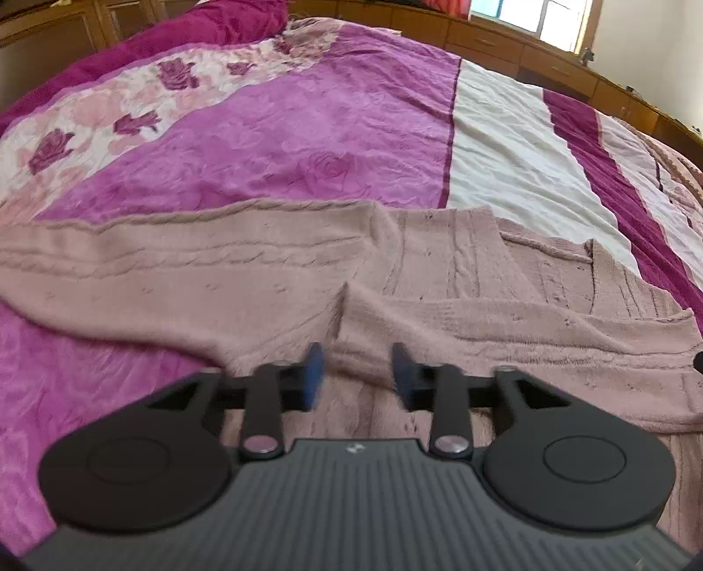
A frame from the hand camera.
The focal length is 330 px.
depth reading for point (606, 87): 1538 millimeters
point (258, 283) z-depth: 215 millimeters
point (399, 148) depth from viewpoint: 431 millimeters
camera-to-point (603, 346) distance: 206 millimeters
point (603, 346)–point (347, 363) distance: 210 millimeters
